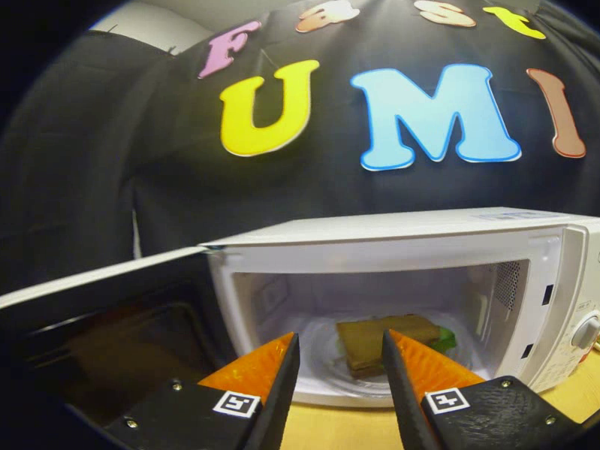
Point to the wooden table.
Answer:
(342,439)

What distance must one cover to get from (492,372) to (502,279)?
4.61 inches

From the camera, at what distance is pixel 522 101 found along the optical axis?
1.027 ft

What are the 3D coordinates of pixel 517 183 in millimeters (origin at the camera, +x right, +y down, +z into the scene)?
(433, -109, 351)

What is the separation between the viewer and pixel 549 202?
1.056ft

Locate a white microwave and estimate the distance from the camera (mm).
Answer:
(425, 244), 146 mm

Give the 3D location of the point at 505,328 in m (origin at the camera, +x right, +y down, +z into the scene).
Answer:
(0.186, 0.110, 0.148)

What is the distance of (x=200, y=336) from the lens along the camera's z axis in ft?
0.603

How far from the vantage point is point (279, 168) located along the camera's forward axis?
0.572 metres

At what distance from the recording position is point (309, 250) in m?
0.176

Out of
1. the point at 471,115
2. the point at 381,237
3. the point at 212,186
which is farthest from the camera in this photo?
the point at 212,186

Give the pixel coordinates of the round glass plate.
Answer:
(336,379)

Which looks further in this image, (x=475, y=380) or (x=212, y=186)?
(x=212, y=186)

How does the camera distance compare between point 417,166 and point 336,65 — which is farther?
point 336,65

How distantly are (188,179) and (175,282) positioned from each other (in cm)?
61.1

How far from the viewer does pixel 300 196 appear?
0.556 m

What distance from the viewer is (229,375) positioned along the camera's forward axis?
9.0cm

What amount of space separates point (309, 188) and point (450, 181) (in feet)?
0.993

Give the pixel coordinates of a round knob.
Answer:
(586, 330)

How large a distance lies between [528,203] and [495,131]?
0.622 feet

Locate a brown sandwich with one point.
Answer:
[374,339]

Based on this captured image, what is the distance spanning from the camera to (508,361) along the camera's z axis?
5.19 inches
